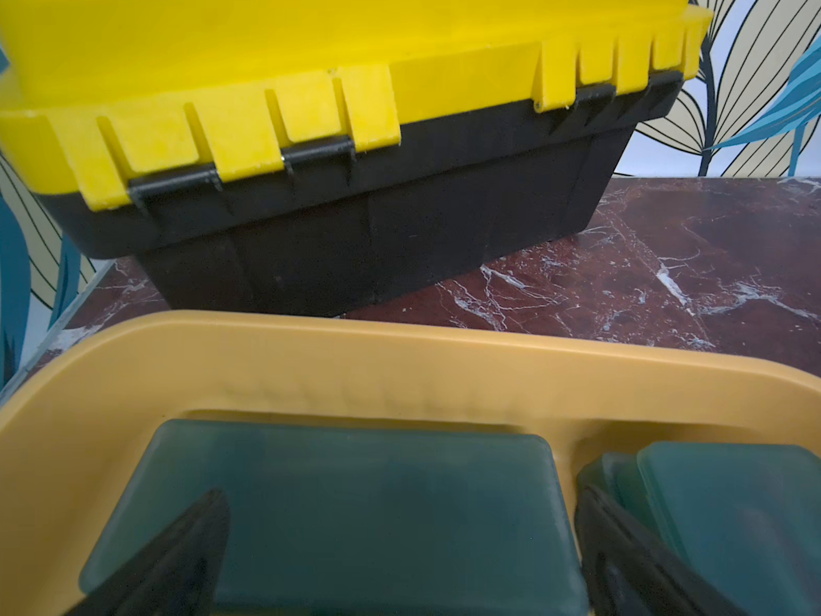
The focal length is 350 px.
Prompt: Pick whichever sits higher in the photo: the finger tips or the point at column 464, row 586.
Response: the finger tips

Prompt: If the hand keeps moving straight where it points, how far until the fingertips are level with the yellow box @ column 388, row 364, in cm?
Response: 7.6 centimetres

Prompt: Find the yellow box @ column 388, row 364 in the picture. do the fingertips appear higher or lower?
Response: lower

